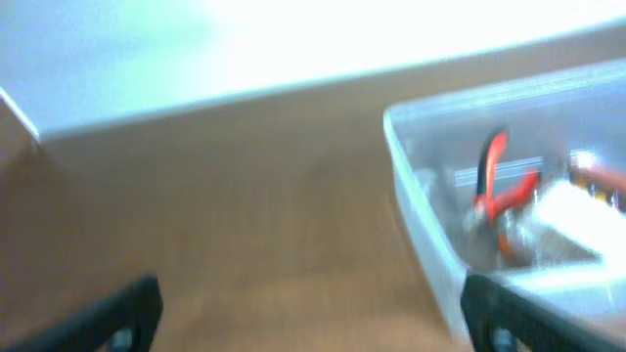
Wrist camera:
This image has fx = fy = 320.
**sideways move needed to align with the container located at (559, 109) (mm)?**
right by 241

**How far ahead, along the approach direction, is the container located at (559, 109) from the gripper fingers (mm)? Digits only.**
236

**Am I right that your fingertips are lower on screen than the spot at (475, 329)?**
no

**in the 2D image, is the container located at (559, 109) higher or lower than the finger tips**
higher

